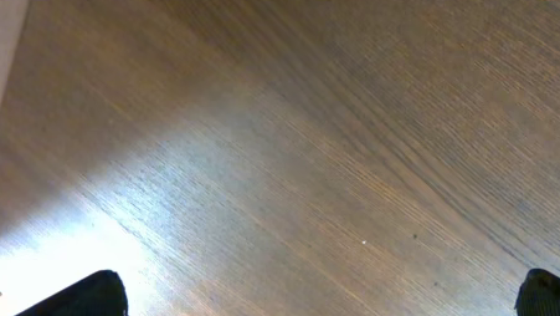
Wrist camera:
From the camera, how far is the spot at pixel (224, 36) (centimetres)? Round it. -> 30 cm, roughly.
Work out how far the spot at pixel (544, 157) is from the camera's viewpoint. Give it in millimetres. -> Around 235 mm.
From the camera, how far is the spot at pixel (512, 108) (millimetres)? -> Its depth is about 235 mm.
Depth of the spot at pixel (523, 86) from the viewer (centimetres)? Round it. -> 23 cm or so.
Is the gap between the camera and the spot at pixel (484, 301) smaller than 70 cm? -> Yes.
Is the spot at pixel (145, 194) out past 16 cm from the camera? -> Yes.
